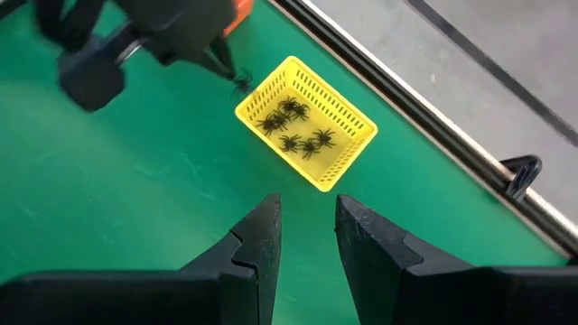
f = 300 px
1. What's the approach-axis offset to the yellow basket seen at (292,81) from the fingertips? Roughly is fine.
It's 0.34 m.
